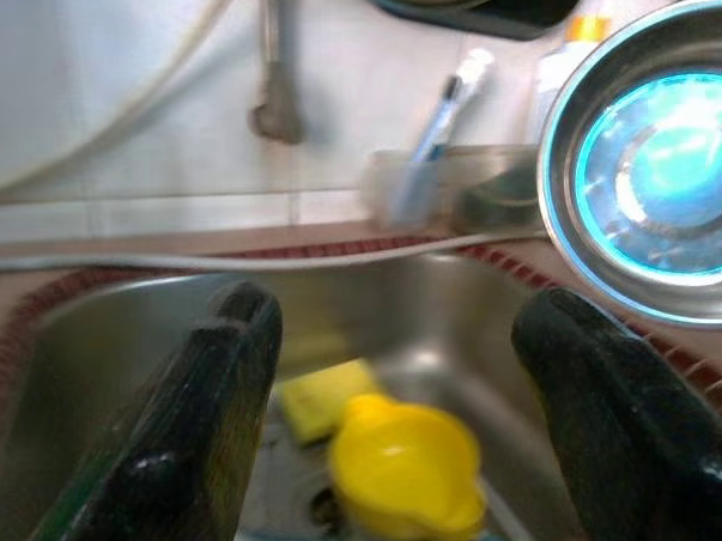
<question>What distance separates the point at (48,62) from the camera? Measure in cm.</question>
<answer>38.6 cm</answer>
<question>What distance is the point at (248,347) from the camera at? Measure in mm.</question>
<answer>77 mm</answer>
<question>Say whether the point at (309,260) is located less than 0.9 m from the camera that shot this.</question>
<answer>yes</answer>
